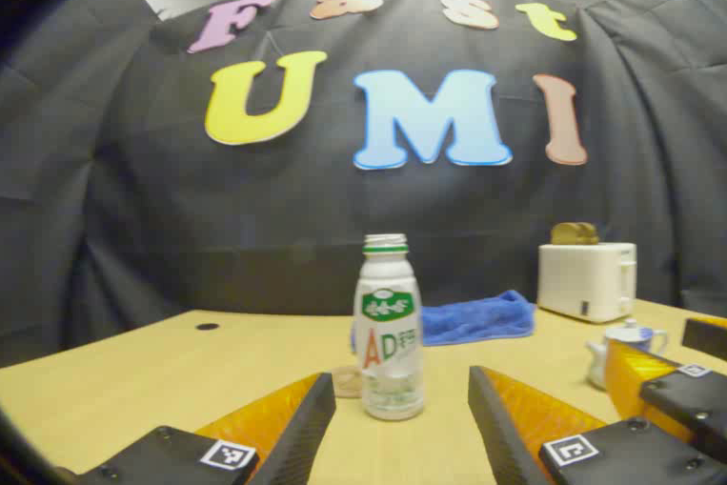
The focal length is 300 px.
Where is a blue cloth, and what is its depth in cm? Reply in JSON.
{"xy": [483, 319], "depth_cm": 50.6}
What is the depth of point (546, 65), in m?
0.709
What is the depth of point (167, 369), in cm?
33.2
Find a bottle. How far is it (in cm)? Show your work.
Location: (386, 331)
Opposite edges: (352, 328), (421, 326)
Span in pixels = sqrt((421 - 352)^2 + (328 - 326)^2) = 69 px
Actual span ≈ 6.3 cm
Distance from the camera = focal length * actual span / span in pixels = 300 * 6.3 / 69 = 27.4 cm
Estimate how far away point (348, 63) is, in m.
0.702
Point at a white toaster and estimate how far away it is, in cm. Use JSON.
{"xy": [585, 283], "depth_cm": 52.4}
